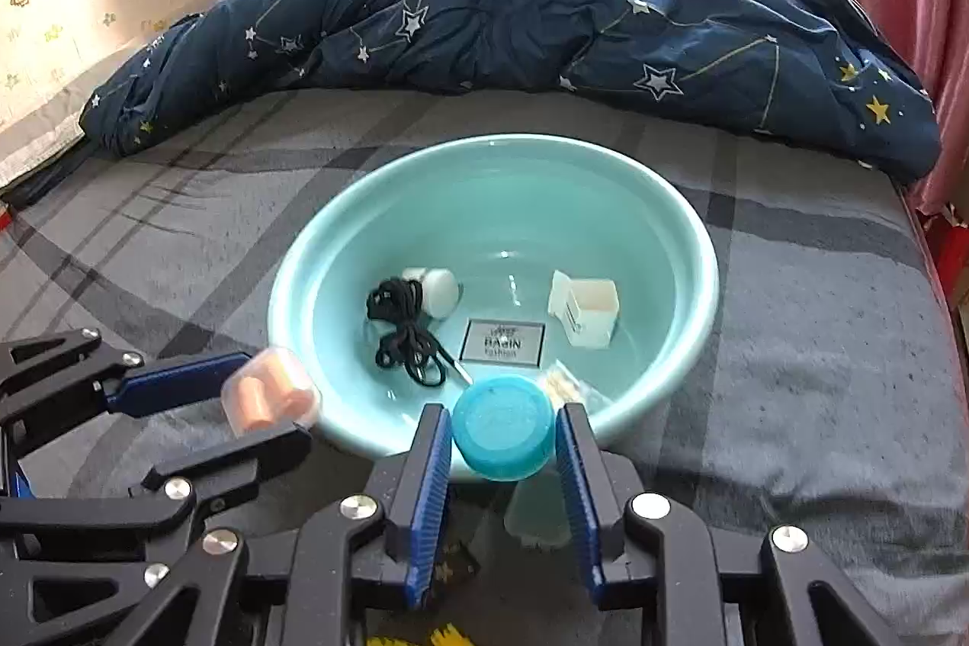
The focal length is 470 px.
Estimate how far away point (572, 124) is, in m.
0.540
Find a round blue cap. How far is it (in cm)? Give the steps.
Position in the image: (502, 416)
Endpoints: (502, 377), (502, 480)
Span in the image = 480 - 377 = 103 px
Actual span ≈ 2.9 cm
Depth = focal length · actual span / span in the image = 470 · 2.9 / 103 = 13.2 cm
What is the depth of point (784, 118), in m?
0.445
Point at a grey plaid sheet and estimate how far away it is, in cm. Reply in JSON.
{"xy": [819, 409], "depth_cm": 26.5}
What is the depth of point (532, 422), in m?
0.121
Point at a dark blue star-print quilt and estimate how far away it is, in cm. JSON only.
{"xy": [688, 17], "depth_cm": 45.6}
